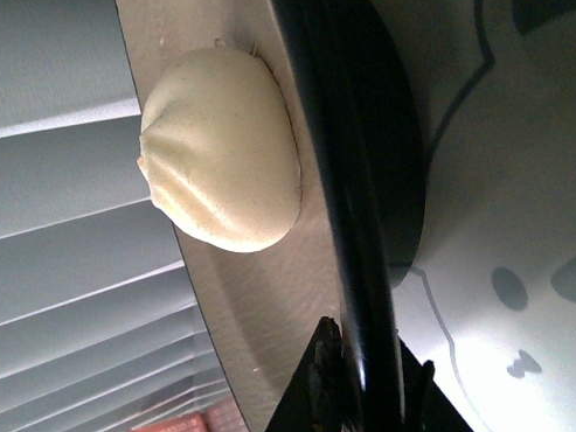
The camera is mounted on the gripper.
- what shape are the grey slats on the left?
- They're long, flat and narrow, like strips.
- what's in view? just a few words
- Bun-like item, black curved edge, patterned pale surface, grey slats
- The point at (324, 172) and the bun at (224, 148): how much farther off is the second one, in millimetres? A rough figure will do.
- 68 mm
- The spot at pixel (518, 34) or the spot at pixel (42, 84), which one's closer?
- the spot at pixel (518, 34)
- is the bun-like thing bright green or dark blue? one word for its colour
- Cream
